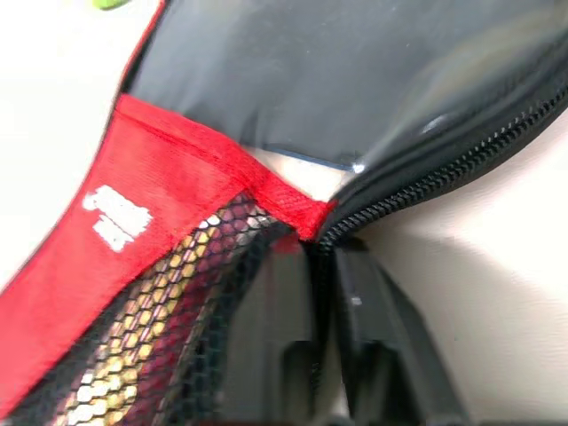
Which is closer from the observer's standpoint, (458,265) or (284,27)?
(458,265)

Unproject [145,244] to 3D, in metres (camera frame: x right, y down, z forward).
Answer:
(-0.043, 0.010, 0.111)

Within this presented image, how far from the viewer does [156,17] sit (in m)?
0.194

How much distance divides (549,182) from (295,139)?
0.070m

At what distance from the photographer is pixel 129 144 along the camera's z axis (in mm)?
135

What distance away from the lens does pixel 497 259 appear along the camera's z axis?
0.280 feet

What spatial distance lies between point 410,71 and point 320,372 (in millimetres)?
83

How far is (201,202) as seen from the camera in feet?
0.358

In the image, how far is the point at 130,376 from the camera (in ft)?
0.316

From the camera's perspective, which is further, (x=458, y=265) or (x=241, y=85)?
(x=241, y=85)

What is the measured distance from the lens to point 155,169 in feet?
0.406

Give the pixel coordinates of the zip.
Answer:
(334,234)

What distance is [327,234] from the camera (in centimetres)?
8.4

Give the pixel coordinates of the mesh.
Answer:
[134, 356]

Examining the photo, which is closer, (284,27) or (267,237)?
(267,237)

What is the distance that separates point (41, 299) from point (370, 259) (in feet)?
0.401

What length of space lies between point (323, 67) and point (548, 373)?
10.4 centimetres

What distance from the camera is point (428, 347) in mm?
62

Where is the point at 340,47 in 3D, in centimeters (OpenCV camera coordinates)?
(2.0, -5.6, 11.6)
